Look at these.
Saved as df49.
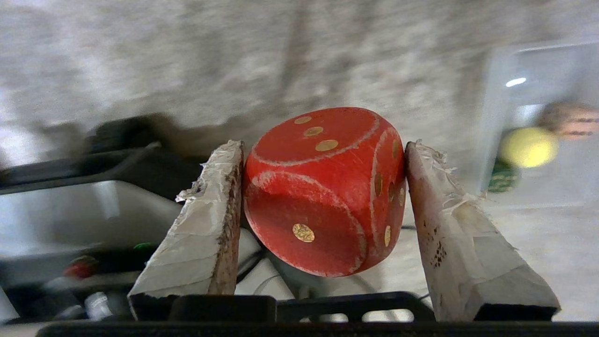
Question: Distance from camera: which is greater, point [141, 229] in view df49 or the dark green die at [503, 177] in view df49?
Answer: The dark green die at [503, 177] in view df49.

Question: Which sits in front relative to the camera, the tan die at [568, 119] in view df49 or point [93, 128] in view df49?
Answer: The tan die at [568, 119] in view df49.

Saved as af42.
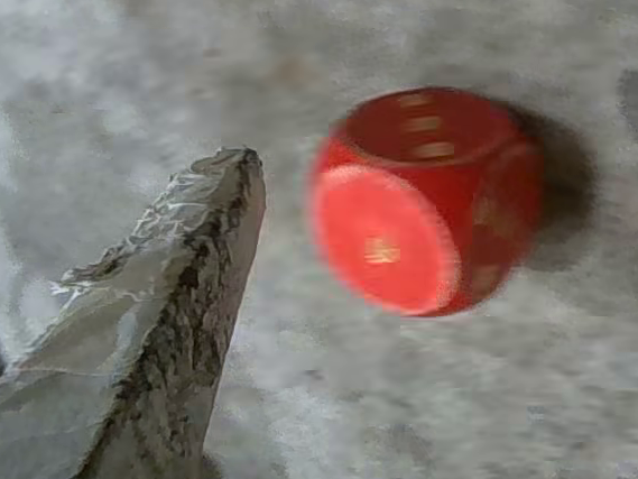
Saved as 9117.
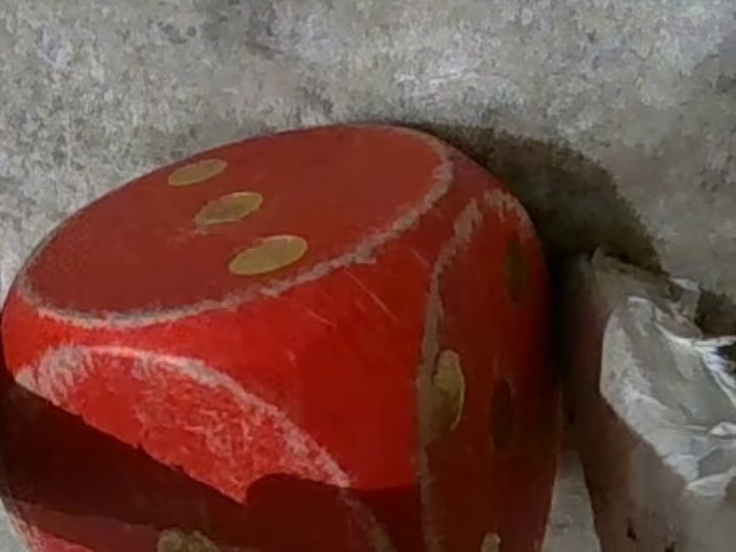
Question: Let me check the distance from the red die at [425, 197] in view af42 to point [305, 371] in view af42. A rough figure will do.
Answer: 19 cm.

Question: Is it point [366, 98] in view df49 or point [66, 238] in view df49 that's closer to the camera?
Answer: Point [66, 238] in view df49.

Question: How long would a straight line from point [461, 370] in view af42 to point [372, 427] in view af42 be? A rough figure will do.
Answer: 8 cm.

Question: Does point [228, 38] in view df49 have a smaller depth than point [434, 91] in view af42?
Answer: No.

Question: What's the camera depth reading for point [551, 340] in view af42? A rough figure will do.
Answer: 24 cm.

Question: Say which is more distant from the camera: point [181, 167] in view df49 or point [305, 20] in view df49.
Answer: Point [305, 20] in view df49.

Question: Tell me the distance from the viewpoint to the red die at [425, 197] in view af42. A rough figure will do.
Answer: 18 cm.

